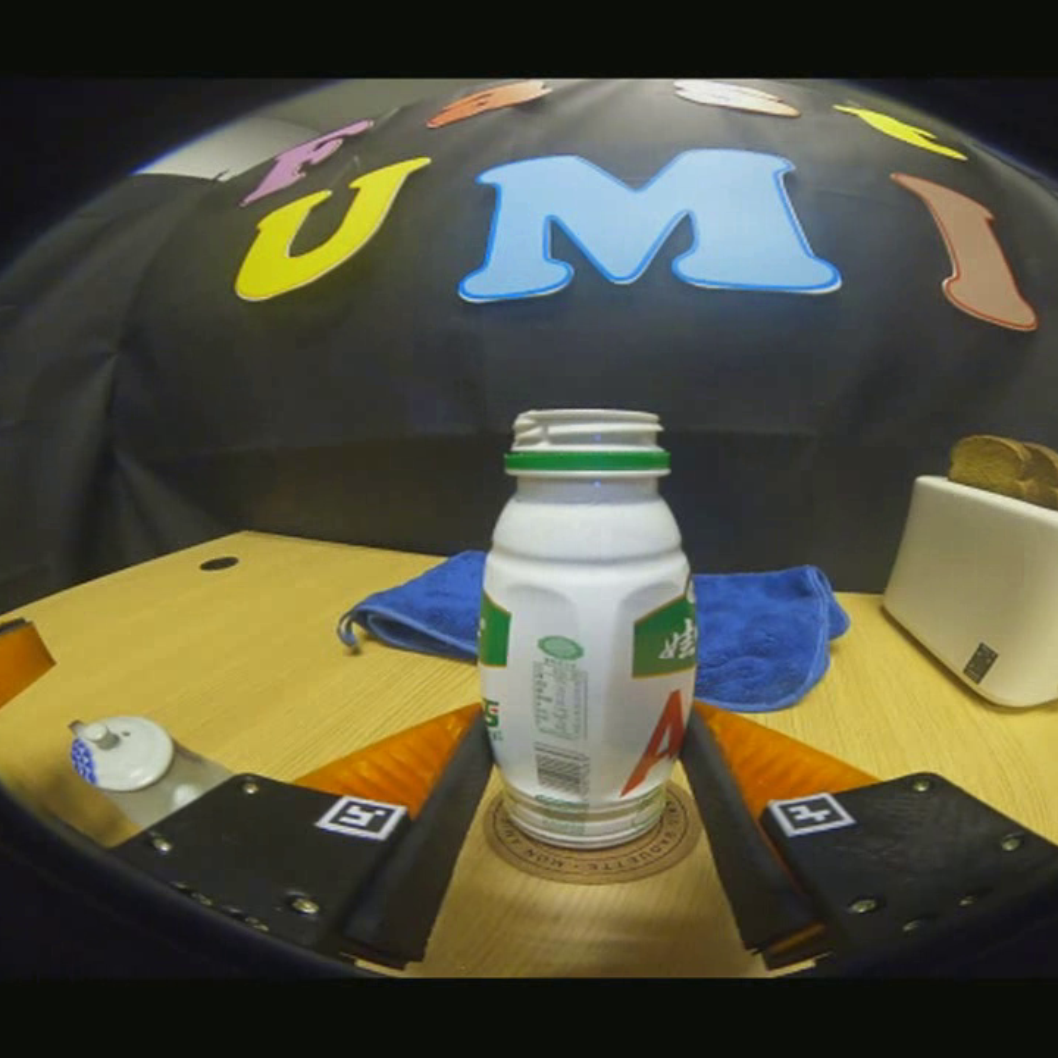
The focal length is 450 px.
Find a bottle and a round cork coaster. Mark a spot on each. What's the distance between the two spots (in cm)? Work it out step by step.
Bottle: pixel (589, 604), depth ≈ 9.8 cm
Round cork coaster: pixel (616, 864), depth ≈ 12.8 cm
Offset in the image plane ≈ 12.1 cm
Depth offset = 12.8 - 9.8 = 3.0 cm
Distance = √(offset in the image plane² + depth offset²) = √(12.1² + 3.0²) = 12.5 cm
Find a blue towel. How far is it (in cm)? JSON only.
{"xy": [772, 614], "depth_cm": 30.6}
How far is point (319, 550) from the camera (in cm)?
53.9
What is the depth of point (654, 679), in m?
0.105
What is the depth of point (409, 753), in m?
0.106
